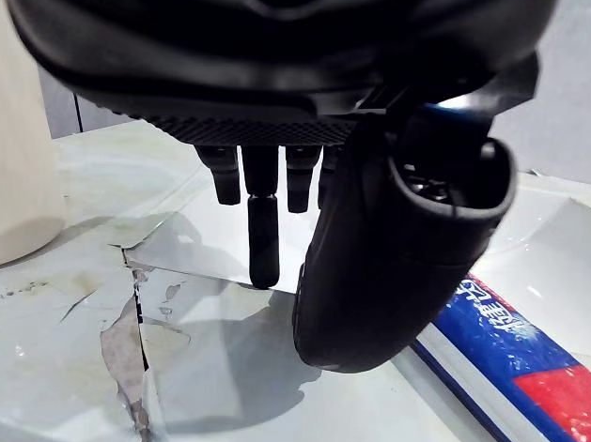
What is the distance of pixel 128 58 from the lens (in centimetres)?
4.3

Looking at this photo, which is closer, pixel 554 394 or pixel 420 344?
pixel 554 394

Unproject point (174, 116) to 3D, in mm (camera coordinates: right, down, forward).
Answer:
(-26, -22, 63)

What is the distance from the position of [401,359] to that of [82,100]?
725mm

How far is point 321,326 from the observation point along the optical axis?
6.5 cm

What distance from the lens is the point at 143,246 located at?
0.588 feet

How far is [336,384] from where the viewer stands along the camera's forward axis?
0.106 metres

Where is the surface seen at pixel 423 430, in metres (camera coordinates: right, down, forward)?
(0.044, 0.072, 0.093)

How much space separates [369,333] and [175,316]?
101mm

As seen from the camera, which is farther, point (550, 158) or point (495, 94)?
point (550, 158)

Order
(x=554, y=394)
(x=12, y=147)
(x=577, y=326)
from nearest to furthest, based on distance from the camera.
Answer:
(x=554, y=394) → (x=12, y=147) → (x=577, y=326)

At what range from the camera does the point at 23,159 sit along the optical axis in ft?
0.474

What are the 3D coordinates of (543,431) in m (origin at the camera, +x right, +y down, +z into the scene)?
(0.067, 0.057, 0.072)

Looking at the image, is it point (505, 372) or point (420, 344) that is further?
point (420, 344)

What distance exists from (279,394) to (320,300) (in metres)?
0.062

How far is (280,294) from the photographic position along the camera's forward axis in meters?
0.148

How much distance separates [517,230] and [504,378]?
0.420 meters

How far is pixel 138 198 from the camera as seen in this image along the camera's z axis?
0.240 metres

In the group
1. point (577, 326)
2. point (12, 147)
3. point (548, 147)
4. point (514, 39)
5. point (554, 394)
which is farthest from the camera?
point (548, 147)

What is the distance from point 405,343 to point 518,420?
52 millimetres

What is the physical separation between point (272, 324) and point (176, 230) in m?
0.110

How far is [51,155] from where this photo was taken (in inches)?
6.49

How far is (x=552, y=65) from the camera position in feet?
1.419
